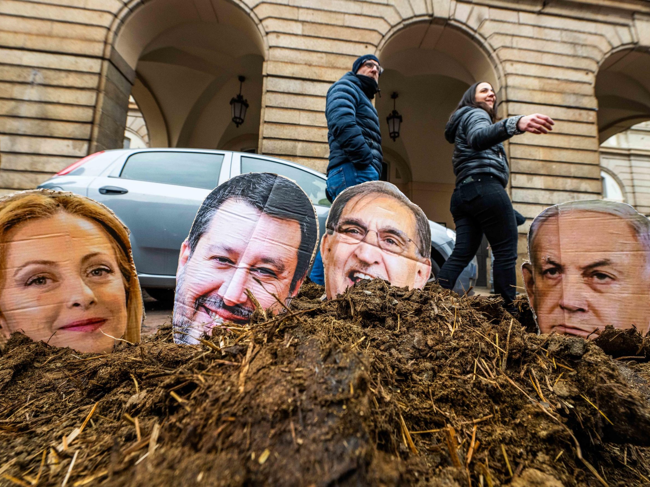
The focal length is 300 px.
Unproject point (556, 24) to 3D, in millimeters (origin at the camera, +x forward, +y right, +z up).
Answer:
(5829, 4597, 4342)

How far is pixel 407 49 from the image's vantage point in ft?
21.1

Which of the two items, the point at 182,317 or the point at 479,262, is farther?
the point at 479,262

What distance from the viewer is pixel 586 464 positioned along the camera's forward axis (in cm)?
76

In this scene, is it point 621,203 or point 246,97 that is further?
point 246,97

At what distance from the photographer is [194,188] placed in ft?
9.58

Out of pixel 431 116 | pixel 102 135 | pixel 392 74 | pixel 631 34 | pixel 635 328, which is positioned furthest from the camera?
pixel 431 116

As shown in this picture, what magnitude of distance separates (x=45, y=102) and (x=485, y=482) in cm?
704

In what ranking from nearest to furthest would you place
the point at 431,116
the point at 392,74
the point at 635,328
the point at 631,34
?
1. the point at 635,328
2. the point at 631,34
3. the point at 392,74
4. the point at 431,116

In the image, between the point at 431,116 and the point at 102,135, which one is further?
the point at 431,116

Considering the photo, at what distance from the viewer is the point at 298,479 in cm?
53

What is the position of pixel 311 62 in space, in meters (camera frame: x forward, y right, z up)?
(5.19, -0.23, 3.16)

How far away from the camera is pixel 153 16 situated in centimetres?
566

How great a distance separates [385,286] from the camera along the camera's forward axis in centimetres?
148

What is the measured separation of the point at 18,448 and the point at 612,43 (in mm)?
9587

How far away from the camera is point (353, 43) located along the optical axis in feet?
17.4

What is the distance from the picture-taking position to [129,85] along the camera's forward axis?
5.76 metres

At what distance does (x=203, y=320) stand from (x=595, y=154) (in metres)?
7.38

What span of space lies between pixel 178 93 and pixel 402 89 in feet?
22.5

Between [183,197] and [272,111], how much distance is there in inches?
114

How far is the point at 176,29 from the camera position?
628 centimetres

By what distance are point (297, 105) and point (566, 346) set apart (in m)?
5.08

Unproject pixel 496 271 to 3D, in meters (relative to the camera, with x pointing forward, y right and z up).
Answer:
(2.11, 1.23, -0.20)
